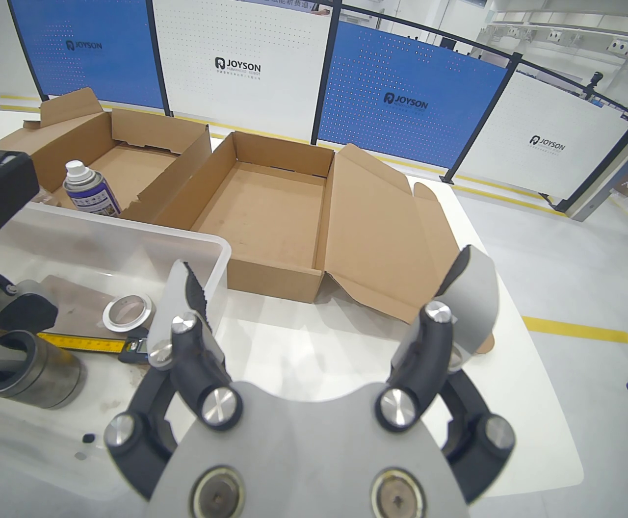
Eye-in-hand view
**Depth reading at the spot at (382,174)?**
Roughly 20.0 inches

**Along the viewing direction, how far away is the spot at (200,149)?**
Roughly 17.5 inches

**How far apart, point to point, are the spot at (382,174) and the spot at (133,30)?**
Roughly 107.5 inches

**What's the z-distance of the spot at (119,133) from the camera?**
Roughly 18.1 inches

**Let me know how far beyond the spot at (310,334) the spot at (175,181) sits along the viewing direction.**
Roughly 3.9 inches

